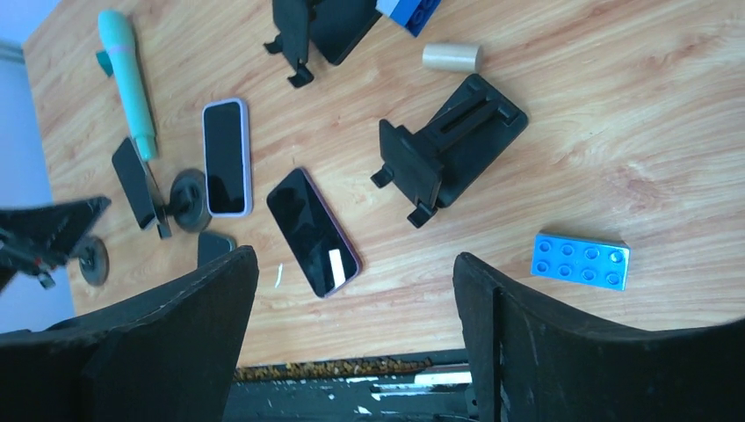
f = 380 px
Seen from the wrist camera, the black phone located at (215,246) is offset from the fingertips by 8.1 inches left.
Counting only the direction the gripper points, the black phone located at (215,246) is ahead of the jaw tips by 8.3 inches.
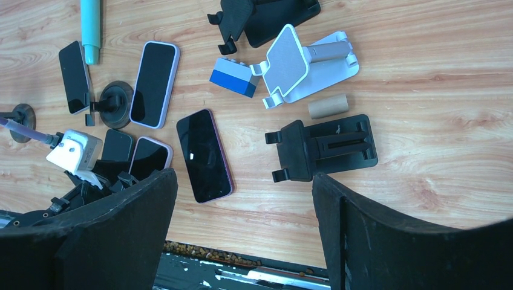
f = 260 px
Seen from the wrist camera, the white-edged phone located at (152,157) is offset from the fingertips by 6.9 inches left.
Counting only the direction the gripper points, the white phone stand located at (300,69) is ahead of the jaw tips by 6.6 inches.
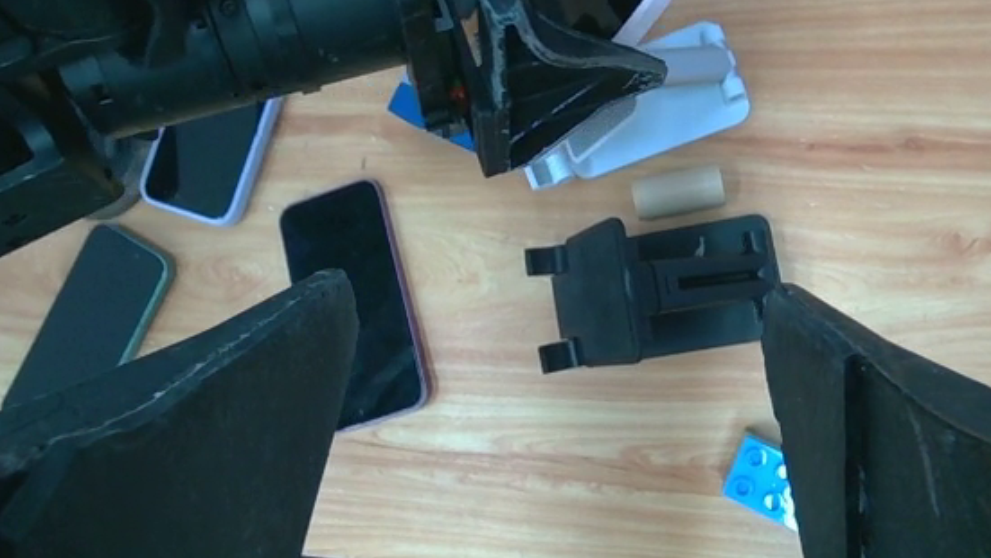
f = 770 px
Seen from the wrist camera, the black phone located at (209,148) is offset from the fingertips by 9.5 inches left.
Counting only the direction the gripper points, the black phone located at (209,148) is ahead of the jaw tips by 10.4 inches.
